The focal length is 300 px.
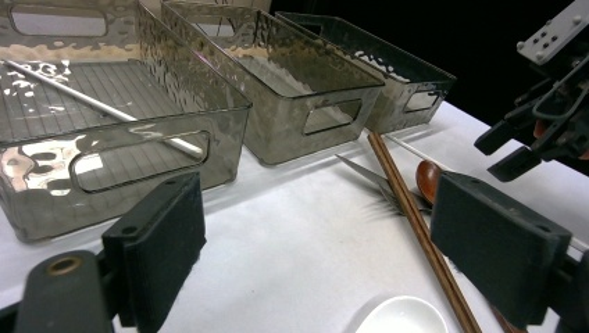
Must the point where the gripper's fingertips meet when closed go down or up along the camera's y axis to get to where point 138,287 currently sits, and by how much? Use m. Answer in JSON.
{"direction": "down", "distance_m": 0.018}

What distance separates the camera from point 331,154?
339mm

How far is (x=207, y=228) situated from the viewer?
0.221 meters

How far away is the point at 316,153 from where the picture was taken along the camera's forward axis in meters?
0.333

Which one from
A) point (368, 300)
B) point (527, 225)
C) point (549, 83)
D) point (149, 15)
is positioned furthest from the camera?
point (149, 15)

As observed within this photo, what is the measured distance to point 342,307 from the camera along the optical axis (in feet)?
0.655

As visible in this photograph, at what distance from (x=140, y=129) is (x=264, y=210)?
0.114 meters

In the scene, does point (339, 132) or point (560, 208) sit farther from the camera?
point (560, 208)

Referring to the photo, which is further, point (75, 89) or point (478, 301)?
point (75, 89)

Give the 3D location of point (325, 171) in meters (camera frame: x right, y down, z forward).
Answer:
(0.032, 0.005, 0.312)

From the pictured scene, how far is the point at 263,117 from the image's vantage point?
0.270 metres

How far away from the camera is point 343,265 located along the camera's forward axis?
0.226 meters

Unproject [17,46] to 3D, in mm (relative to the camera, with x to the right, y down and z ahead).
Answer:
(-293, -127, 317)

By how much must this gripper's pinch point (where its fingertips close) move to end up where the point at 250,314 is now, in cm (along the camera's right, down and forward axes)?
(-3.6, 8.2, 6.7)

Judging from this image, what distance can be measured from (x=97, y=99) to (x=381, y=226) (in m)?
0.308

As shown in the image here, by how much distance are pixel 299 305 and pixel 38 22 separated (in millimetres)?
386

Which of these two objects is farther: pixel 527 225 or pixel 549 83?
pixel 549 83

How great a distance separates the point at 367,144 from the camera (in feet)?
1.236

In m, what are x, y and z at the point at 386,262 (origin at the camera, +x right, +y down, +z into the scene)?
(0.073, 0.076, 0.238)

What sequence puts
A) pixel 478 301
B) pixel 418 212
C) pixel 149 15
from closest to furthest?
pixel 478 301
pixel 418 212
pixel 149 15

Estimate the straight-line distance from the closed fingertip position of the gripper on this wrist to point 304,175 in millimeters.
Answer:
185

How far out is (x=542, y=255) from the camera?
0.211 feet

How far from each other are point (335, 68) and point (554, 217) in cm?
31.7

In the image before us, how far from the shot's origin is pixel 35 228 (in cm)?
17.4

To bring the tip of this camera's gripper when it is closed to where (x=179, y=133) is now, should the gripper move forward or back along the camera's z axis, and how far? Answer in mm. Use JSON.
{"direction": "forward", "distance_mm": 82}

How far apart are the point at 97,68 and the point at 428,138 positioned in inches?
17.42

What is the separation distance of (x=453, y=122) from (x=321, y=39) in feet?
0.879
